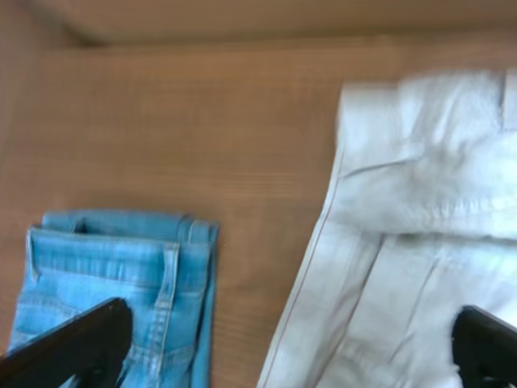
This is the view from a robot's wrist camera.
How far must the fingertips go to be at the jeans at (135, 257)? Answer in cm. Number only. 24.4
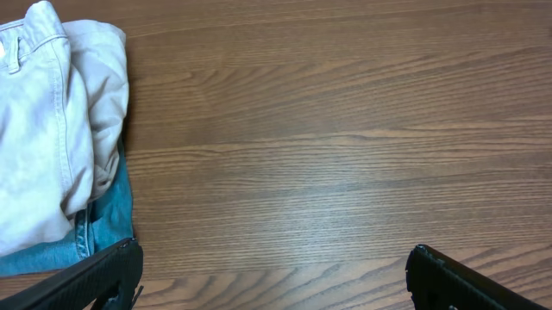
How far must the fingertips go to be at the waistband? Answer in cm. Number only. 39.1
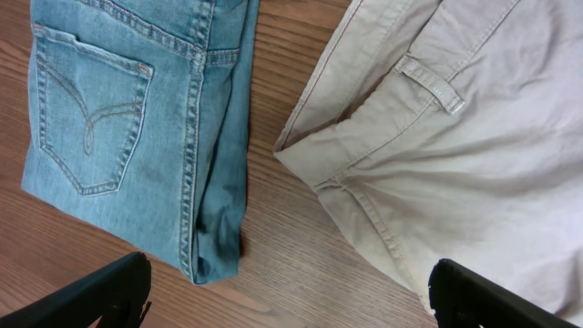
How far must the fingertips go to be at the jeans at (140, 66)? Answer in cm. Number only. 21.7
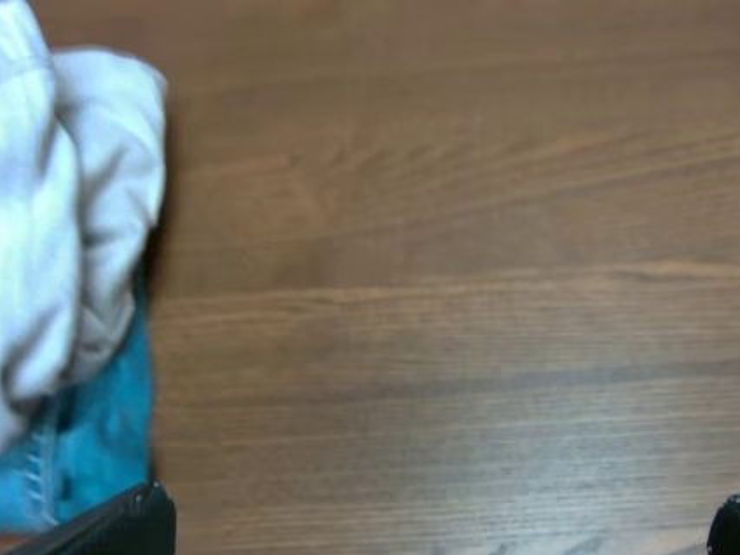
How far must the fingertips go to be at the cloth at (28, 164)? Answer in cm. Number only. 32.2
